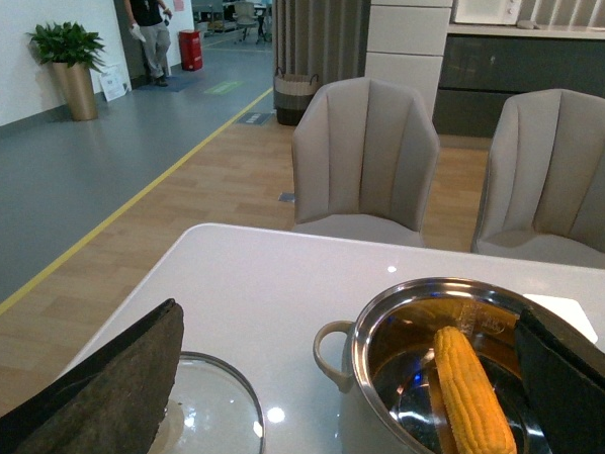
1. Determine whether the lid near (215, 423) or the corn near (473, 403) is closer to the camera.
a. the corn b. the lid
a
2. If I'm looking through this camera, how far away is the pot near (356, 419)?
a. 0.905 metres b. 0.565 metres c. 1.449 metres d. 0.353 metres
d
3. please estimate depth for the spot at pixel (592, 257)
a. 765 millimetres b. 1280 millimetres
b
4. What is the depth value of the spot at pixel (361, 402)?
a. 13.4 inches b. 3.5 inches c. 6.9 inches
a
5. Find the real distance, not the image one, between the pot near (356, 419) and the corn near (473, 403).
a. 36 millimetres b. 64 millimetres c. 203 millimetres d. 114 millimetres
d
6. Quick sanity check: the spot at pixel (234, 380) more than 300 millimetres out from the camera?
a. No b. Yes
b
